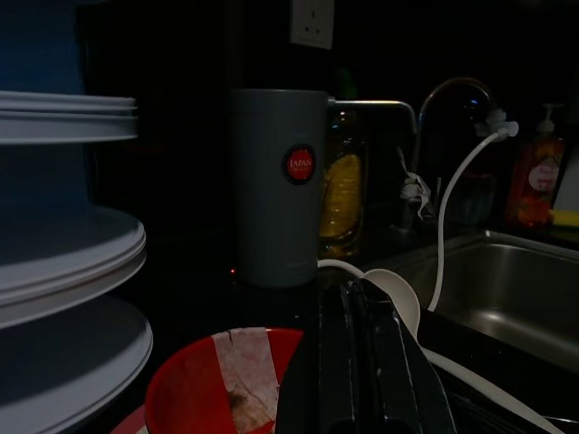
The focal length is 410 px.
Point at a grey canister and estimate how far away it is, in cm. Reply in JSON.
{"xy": [278, 125], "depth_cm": 44.5}
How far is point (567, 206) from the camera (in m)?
1.029
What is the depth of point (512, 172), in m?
0.953
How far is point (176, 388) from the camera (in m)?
0.229
